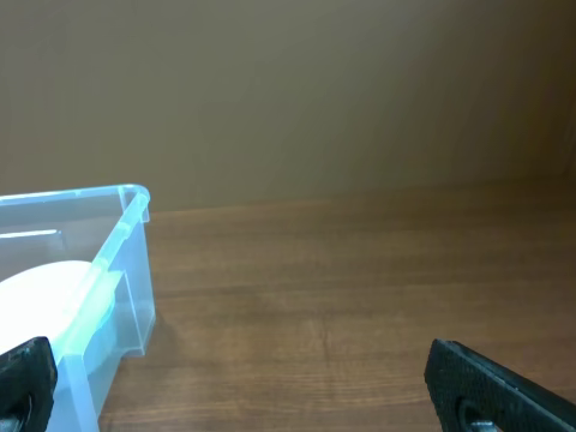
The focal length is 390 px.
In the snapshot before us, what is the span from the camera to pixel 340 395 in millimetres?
304

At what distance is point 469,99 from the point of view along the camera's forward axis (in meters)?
0.61

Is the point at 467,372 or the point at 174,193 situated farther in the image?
the point at 174,193

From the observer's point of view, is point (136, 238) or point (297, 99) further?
point (297, 99)

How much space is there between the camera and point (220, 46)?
0.53m

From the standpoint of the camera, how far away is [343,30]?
0.54 meters

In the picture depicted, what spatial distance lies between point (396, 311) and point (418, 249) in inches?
4.98

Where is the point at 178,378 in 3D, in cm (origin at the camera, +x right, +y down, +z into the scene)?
(-9.3, 13.7, 32.1)

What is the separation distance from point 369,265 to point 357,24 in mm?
328

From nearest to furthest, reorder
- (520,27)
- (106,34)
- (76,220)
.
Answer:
(76,220) < (106,34) < (520,27)

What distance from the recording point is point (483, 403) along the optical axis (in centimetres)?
7.9

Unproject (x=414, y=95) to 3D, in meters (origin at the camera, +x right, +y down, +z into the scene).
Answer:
(0.186, -0.179, 0.595)

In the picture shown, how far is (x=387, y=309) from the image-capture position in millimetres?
395

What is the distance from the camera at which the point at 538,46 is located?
586 millimetres

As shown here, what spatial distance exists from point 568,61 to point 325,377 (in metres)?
0.59

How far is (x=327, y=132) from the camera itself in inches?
23.77

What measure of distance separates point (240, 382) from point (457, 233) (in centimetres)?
34.8
